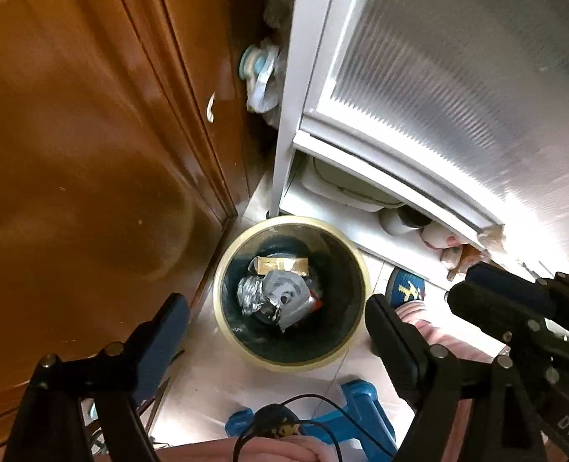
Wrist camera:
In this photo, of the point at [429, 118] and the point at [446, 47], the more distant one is the point at [429, 118].
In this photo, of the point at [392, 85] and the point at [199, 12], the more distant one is the point at [392, 85].
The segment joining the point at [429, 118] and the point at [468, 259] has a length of 46.1 cm.
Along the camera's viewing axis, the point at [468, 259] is 47.4 cm out.
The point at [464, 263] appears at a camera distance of 48.8 cm.
